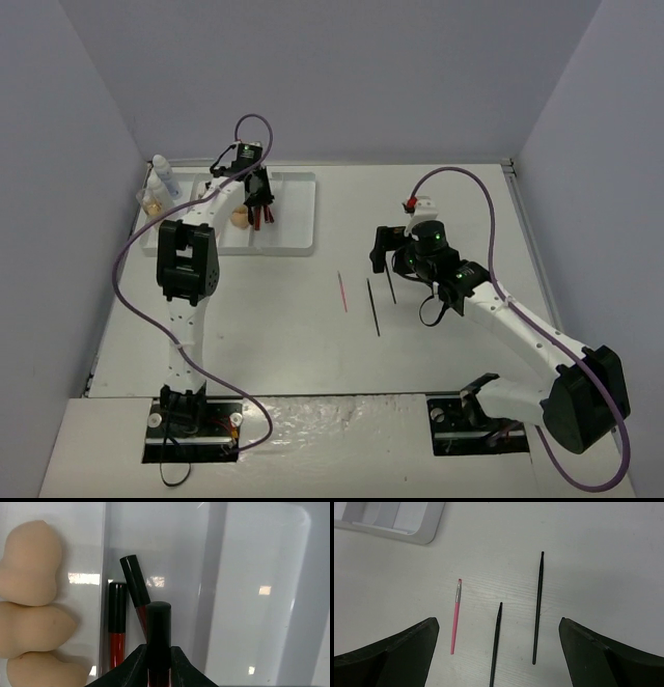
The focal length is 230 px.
Seen from the wrist camera, the white tray at pixel (329,596) is offset from the fingertips by 16 cm to the right.
Right now, the red black-capped tube at pixel (159,624) is 3 cm from the gripper tips.
The fingertips would draw even with the white tray at pixel (329,596) after a forward move of 8 cm.
